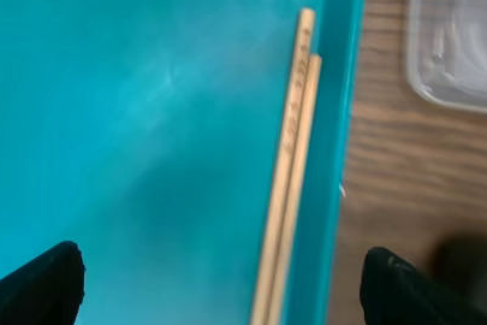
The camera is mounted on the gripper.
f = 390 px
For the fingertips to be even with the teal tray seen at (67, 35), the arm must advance 5.1 inches.
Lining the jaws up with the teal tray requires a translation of 3.2 inches left and 1.0 inches up.
